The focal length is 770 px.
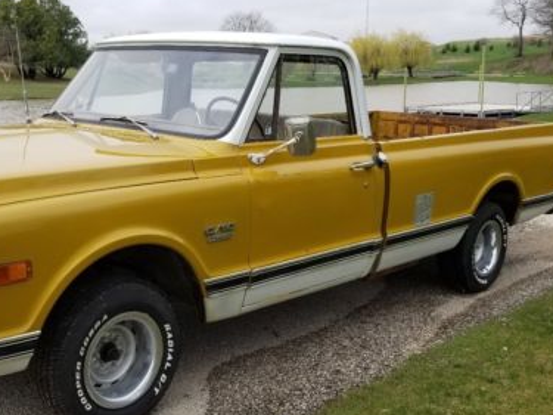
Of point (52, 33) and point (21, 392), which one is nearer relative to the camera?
point (21, 392)

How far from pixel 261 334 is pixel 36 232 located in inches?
96.7

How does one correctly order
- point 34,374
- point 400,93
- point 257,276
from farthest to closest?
point 400,93, point 257,276, point 34,374

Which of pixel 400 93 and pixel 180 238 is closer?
pixel 180 238

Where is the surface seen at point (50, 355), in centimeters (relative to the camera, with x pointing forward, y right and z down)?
(358, -106, 69)

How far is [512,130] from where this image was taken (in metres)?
6.65

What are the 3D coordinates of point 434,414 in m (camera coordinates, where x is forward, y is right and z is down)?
(4.18, 0.83, 1.10)

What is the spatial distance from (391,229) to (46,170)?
8.68ft

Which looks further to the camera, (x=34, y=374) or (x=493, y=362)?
(x=493, y=362)

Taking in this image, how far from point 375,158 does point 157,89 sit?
58.8 inches

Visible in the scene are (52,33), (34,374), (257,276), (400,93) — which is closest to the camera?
(34,374)

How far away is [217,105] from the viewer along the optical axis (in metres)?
4.61

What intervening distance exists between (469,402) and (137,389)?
71.4 inches

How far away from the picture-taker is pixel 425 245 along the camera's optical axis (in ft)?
19.0

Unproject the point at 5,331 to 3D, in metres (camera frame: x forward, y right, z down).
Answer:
(3.29, -1.18, 0.54)

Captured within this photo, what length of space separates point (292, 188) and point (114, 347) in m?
1.39

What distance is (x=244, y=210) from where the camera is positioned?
428 centimetres

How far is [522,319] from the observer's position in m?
5.74

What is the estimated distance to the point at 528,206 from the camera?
6931 millimetres

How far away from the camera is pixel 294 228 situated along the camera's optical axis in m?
4.60

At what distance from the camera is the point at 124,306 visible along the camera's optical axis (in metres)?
3.77

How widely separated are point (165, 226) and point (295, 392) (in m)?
1.33

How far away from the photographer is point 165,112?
4731 mm
